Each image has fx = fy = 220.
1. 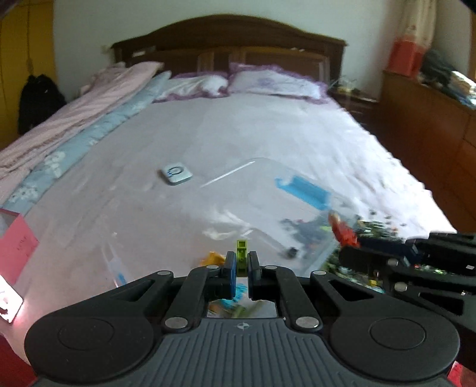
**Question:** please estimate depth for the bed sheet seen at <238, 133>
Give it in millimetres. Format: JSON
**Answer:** {"estimate_mm": 818}

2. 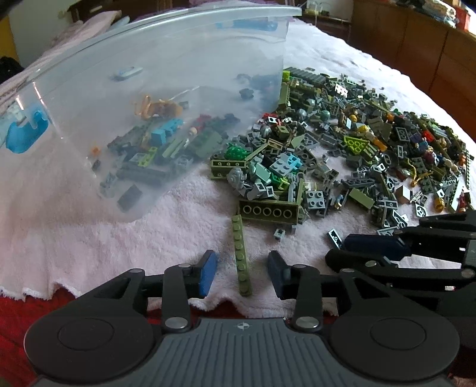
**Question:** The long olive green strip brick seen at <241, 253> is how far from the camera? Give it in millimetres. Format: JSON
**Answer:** {"estimate_mm": 156}

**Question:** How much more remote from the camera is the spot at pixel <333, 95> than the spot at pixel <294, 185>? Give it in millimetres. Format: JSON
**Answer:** {"estimate_mm": 124}

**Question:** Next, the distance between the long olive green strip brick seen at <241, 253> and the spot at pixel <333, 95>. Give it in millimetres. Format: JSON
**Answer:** {"estimate_mm": 305}

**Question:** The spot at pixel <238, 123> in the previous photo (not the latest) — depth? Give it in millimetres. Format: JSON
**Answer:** {"estimate_mm": 916}

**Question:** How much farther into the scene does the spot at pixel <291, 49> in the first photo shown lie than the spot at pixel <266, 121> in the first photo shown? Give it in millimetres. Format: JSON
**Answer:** {"estimate_mm": 552}

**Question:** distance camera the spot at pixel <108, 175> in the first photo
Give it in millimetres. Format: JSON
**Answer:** {"estimate_mm": 592}

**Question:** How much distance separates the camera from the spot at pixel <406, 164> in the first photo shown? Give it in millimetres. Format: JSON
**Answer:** {"estimate_mm": 1386}

